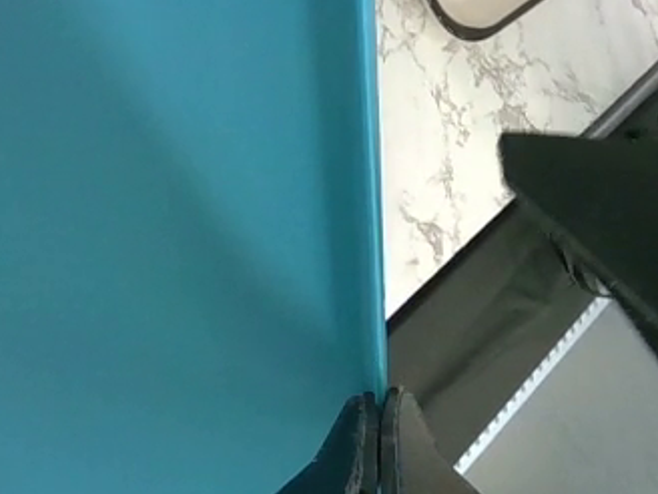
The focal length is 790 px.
1. Would you say the spot at [223, 266] sits under 390 millimeters away from the camera? Answer yes or no.
Yes
2. Can you tell me which is farther away, the spot at [388, 127] or the point at [35, 177]? Reply in plain English.
I'd go with the spot at [388, 127].
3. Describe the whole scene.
A smooth teal panel with a thin raised edge fills the left side, and the tips of a dark gripper meet at its edge near the bottom. To the right is a white marble-patterned surface with part of a dark-rimmed, light-coloured object at the top. Dark and grey areas lie below it, along with a dark angular object at the right edge.
4. What's the range from the camera to the spot at [486, 276] (mm)? Reply in plain English.
It's roughly 500 millimeters from the lens.
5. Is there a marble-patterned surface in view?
Yes, a white surface with brownish-grey veins is visible.
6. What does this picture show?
It shows a close view of gripper tips at the edge of a smooth teal object, with a marble-patterned surface and dark and grey areas beside it.
